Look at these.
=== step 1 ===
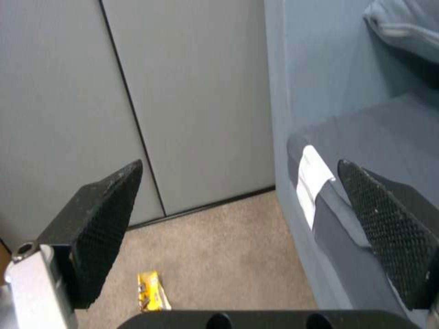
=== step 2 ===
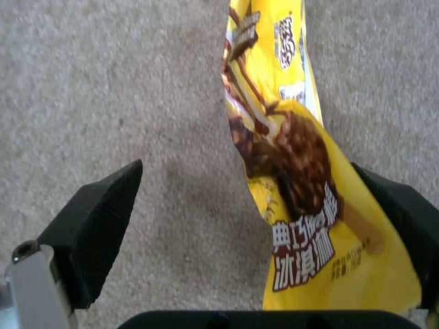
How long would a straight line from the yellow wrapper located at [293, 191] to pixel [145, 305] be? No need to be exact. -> 0.10 m
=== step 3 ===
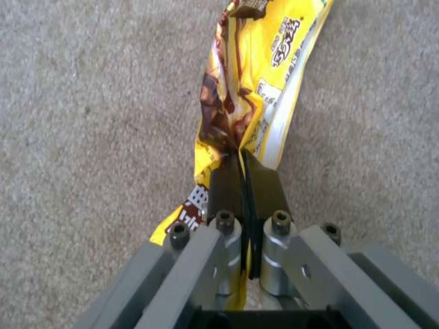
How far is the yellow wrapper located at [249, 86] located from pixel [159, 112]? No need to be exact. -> 0.06 m
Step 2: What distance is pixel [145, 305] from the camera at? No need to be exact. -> 0.14 m
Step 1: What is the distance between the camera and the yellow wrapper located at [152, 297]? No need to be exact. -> 0.61 m
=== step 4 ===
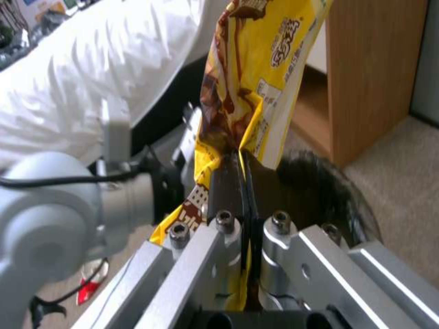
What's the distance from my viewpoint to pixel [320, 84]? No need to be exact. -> 0.89 m
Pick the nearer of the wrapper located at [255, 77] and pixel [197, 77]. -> the wrapper located at [255, 77]
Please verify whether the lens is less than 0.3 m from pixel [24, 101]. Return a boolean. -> false
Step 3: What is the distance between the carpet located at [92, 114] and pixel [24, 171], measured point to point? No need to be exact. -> 0.05 m
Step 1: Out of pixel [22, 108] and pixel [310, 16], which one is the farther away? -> pixel [22, 108]
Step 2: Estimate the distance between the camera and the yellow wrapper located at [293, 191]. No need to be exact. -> 0.12 m
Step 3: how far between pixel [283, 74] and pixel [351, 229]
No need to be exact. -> 0.10 m
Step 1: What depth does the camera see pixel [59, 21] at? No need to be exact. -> 0.54 m
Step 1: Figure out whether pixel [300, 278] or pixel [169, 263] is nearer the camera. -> pixel [300, 278]
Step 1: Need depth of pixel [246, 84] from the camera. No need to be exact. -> 0.65 m
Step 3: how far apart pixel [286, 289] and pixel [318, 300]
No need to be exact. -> 0.02 m
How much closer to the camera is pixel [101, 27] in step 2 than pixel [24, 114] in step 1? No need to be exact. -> 0.46 m
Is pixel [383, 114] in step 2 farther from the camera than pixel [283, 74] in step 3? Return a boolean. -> true
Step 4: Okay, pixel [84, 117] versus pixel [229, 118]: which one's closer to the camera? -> pixel [229, 118]
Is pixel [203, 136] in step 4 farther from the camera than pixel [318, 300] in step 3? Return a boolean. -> true
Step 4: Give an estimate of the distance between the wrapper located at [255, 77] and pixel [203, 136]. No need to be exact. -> 0.04 m
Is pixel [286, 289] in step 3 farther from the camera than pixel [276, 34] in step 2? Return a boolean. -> false
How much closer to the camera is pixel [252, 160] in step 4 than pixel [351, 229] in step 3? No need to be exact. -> 0.03 m
